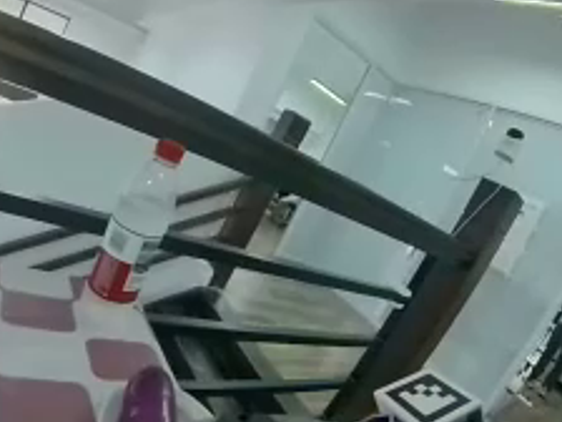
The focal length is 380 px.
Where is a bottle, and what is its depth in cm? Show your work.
Location: (141, 217)
Endpoints: (103, 298), (176, 143)
Size in the image = √((176 − 103)² + (298 − 143)²) = 171 px
True size ≈ 20.3 cm
Depth = focal length × true size / size in the image = 380 × 20.3 / 171 = 45.1 cm
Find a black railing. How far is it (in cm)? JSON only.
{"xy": [442, 280], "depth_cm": 132.1}
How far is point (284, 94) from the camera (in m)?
3.78
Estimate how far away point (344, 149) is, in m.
4.29
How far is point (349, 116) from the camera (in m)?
4.17
